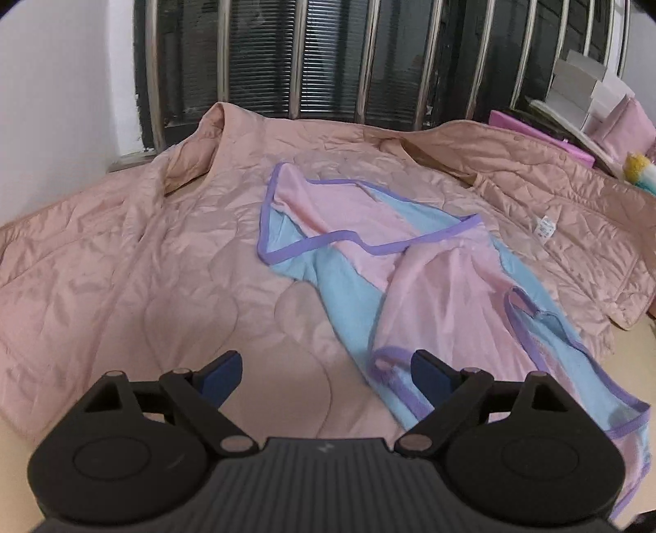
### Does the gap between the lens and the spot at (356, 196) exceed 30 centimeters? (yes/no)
yes

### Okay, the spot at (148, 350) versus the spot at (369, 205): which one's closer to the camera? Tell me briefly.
That's the spot at (148, 350).

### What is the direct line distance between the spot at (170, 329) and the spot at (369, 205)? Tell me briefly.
My estimate is 27.3 centimeters.

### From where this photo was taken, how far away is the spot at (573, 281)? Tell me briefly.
30.0 centimeters.

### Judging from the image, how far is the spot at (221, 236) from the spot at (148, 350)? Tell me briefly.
About 14.9 centimeters, straight-line.

